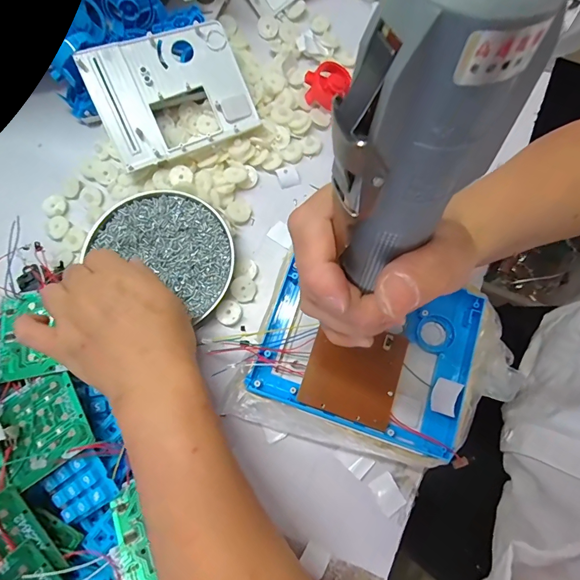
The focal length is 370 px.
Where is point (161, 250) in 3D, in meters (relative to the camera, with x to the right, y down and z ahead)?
(-0.121, -0.038, 0.349)

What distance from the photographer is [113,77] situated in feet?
1.151

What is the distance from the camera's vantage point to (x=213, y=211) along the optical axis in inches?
13.72

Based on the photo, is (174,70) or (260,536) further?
(174,70)

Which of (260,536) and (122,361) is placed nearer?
(260,536)

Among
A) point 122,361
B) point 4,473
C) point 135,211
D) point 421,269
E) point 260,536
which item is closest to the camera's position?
point 421,269

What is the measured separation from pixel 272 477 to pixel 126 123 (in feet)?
1.155

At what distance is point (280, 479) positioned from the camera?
312 mm

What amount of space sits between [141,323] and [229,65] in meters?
0.277

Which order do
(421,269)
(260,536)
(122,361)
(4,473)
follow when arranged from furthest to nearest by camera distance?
(4,473) → (122,361) → (260,536) → (421,269)

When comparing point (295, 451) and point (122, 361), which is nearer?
point (122, 361)

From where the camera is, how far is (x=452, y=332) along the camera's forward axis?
1.004 ft

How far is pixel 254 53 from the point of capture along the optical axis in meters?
0.416

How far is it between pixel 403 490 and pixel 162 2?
0.522 m

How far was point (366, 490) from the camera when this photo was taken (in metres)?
0.307

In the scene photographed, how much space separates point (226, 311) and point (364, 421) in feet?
0.502

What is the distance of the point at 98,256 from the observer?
28.1cm

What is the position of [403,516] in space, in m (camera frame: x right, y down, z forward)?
(0.094, 0.187, 0.304)

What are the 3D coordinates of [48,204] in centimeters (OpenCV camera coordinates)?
(-24.1, -8.5, 36.8)

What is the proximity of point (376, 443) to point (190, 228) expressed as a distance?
0.247m

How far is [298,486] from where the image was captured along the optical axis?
0.310m

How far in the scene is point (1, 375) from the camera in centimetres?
29.2

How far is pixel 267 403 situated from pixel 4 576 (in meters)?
0.206
